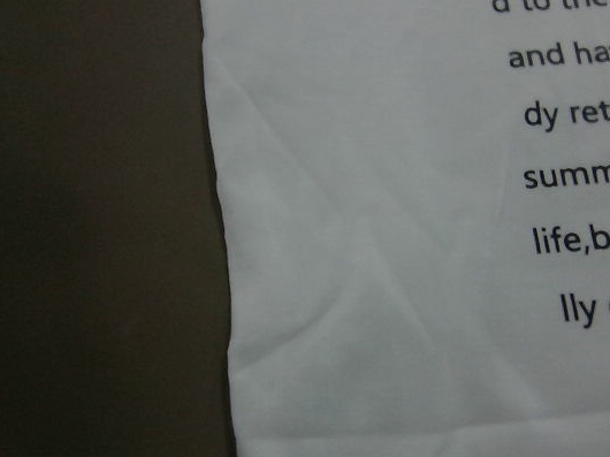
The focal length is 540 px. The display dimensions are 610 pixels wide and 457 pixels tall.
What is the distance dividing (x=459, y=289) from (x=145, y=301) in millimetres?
102

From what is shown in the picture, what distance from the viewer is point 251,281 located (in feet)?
0.565

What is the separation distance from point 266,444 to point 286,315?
39 millimetres

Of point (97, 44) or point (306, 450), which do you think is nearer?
point (306, 450)

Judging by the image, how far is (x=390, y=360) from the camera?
17.0 centimetres

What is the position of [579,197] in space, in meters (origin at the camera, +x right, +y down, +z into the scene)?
(0.093, -0.011, 0.186)

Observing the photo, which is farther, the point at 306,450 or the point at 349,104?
the point at 349,104

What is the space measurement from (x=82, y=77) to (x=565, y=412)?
0.194m

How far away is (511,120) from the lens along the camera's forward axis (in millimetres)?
190

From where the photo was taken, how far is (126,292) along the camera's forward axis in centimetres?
16.9

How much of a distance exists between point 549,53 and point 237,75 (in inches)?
4.44

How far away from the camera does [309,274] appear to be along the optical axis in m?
0.174

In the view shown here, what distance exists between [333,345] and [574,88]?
0.126 m

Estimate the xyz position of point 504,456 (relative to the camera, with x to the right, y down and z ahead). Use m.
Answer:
(0.061, 0.070, 0.167)

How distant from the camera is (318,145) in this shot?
0.183m

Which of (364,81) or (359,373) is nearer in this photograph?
(359,373)

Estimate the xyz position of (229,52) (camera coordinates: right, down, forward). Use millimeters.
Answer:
(-27, -62, 188)

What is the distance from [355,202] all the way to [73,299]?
9.7 cm

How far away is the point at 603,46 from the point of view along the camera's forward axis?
0.652 feet

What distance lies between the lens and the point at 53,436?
15.9cm

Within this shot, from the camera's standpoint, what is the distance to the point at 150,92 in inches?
7.21
